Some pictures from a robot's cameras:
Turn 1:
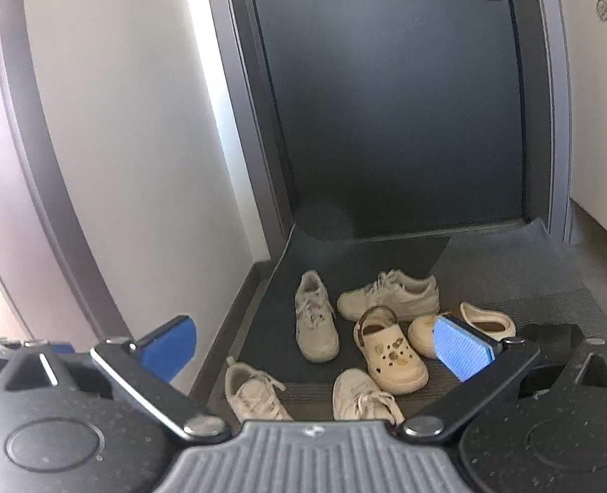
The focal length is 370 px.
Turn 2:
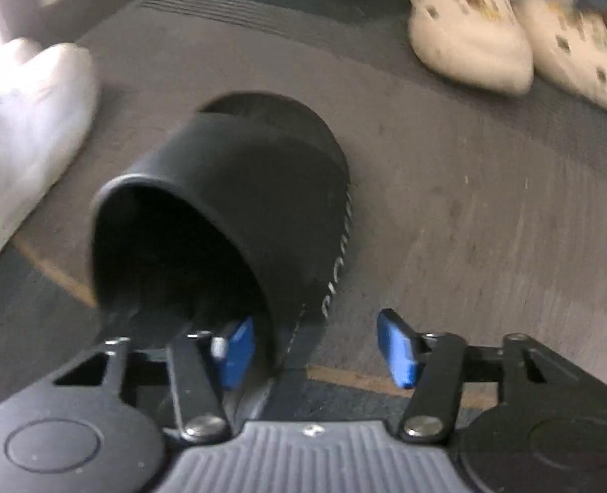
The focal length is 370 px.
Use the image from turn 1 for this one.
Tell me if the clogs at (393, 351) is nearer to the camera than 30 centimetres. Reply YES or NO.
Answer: NO
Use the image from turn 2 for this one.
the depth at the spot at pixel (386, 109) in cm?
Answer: It's 27.7 centimetres away.
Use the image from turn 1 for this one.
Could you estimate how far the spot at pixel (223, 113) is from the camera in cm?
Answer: It's about 110.6 centimetres away.
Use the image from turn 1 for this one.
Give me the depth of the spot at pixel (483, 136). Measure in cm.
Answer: Looks like 114.3 centimetres.
